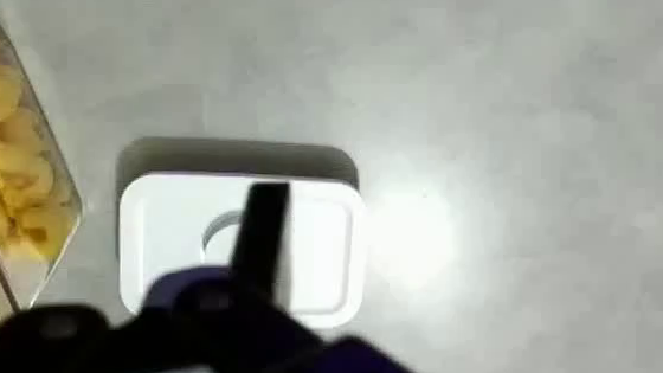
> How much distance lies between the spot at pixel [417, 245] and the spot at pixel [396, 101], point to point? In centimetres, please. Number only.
10.8
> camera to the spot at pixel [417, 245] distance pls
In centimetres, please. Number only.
61.9
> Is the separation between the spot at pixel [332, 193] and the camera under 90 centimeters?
yes
